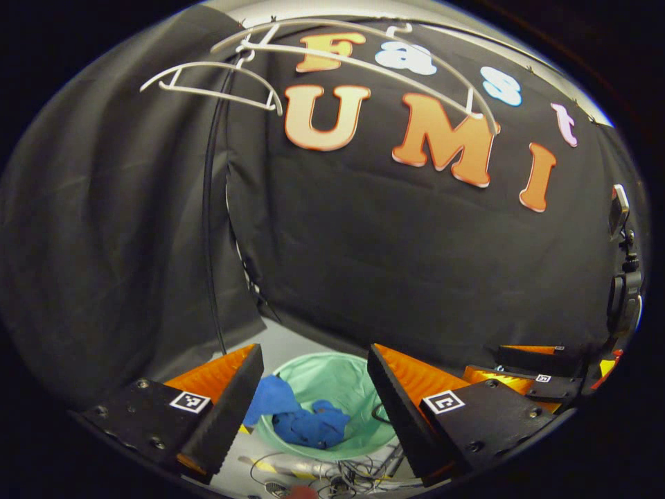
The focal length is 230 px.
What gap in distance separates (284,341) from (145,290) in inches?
27.55

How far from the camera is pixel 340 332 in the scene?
3.488ft

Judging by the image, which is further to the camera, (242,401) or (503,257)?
(503,257)

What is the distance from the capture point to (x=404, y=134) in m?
0.636

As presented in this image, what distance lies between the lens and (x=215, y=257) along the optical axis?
2.822ft

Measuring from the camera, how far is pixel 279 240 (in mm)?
981

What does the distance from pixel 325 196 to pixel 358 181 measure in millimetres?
148

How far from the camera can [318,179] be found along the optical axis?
0.816m

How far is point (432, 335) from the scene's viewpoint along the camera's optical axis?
0.908 metres

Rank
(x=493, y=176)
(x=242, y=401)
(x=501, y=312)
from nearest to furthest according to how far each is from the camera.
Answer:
(x=242, y=401) → (x=493, y=176) → (x=501, y=312)

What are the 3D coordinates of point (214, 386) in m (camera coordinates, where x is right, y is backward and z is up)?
(-0.058, -0.079, -0.079)

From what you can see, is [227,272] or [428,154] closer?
[428,154]

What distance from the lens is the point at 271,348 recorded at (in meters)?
0.934

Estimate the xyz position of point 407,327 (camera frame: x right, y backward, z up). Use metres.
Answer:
(0.355, -0.933, -0.409)

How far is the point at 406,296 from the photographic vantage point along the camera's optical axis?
0.886 meters

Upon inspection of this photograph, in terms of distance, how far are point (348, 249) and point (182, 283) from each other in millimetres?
695

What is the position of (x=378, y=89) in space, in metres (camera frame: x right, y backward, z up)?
(0.173, -0.568, 0.631)

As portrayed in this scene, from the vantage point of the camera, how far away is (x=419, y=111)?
1.868ft

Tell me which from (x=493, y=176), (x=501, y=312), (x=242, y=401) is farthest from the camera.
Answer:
(x=501, y=312)

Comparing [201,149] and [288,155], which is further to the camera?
[288,155]

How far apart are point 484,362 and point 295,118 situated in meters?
1.602

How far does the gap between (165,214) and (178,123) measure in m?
0.374

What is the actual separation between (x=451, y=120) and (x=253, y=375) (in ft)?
2.849
